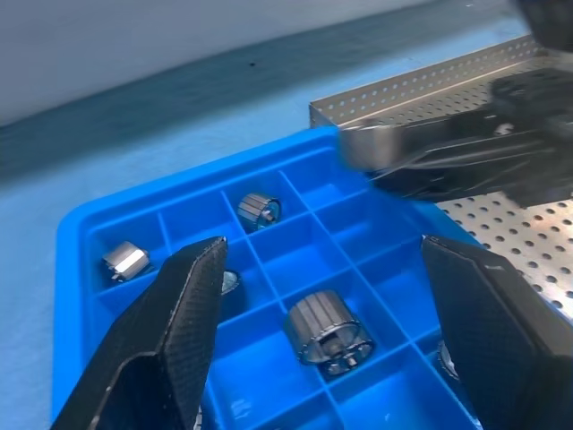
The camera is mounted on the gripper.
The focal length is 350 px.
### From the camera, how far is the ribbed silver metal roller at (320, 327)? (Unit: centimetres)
roughly 17.5 centimetres

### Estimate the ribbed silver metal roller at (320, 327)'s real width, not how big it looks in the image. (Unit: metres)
roughly 0.034 metres

